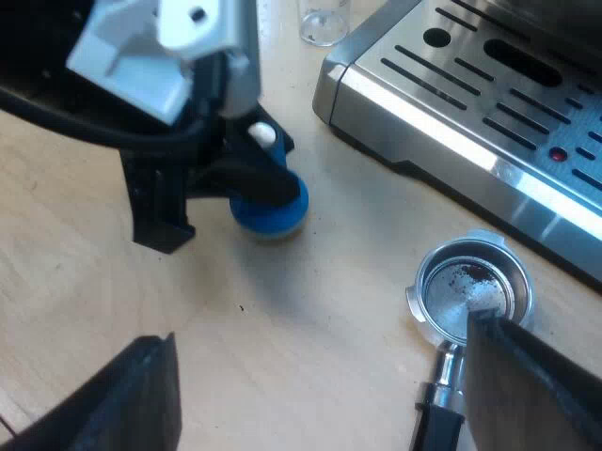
**From this vantage point, how far off is the blue tamper @ (x=271, y=212), in centimeters?**
approximately 34.9 centimeters

**What distance is the metal holder @ (x=473, y=287) from the camera at, in centimeters?**
approximately 31.3 centimeters

**Does point (x=388, y=277) lie farther from the camera than point (x=583, y=399)? Write 1 for yes and 0 for no.**
1

**In this picture, how far from the camera is point (x=586, y=269), in centimeters?**
approximately 33.6 centimeters

**Find the depth of point (x=483, y=365). [centimeters]**
approximately 10.6 centimeters

**What's the camera depth reading for point (x=202, y=298), in centimeters?**
approximately 36.1 centimeters

**What distance is point (x=281, y=38) from the camera at, in centimeters?**
approximately 46.9 centimeters

